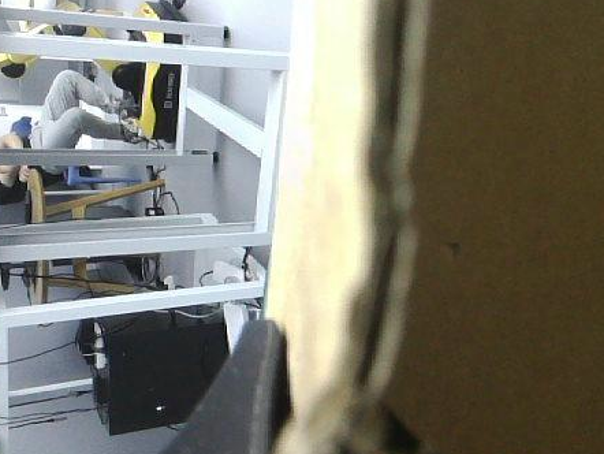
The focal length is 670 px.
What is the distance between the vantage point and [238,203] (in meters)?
3.48

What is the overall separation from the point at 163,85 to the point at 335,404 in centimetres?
438.8

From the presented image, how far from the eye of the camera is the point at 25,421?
2779 millimetres

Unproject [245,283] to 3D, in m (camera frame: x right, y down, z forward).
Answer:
(-0.221, 0.220, 2.636)

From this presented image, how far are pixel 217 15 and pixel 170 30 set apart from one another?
28.6 centimetres

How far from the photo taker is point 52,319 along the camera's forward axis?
2.22 meters

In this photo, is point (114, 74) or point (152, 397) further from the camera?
point (114, 74)

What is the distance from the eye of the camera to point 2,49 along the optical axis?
1.98 m

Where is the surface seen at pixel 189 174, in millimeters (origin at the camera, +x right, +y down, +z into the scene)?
(-709, -331, 4214)

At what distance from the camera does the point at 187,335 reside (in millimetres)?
2691

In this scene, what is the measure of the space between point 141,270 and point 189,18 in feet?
6.33

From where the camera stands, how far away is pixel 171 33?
390.9cm

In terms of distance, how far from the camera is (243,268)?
9.389 feet

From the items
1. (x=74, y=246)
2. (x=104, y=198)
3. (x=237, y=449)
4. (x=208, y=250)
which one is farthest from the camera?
(x=104, y=198)

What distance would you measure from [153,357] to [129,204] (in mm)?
2564

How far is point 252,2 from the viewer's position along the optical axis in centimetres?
333.0

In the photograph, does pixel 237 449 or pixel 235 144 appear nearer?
pixel 237 449
